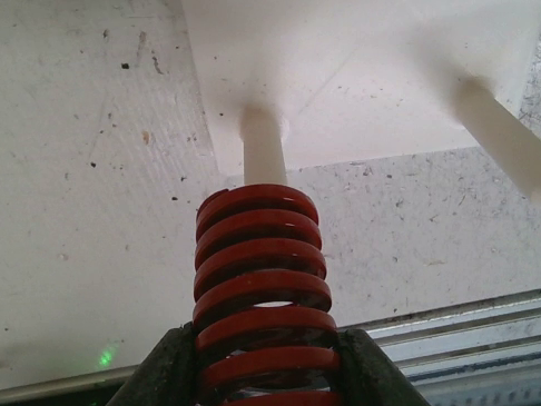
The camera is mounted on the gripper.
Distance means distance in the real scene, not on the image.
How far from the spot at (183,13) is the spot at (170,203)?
The actual distance between the spot at (170,203) and the spot at (183,13) is close to 8.5 cm.
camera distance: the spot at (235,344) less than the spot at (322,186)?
Yes
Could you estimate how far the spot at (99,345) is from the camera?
The scene depth at the spot at (99,345) is 26.8 cm.
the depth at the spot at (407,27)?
The spot at (407,27) has a depth from the camera of 15.4 cm.
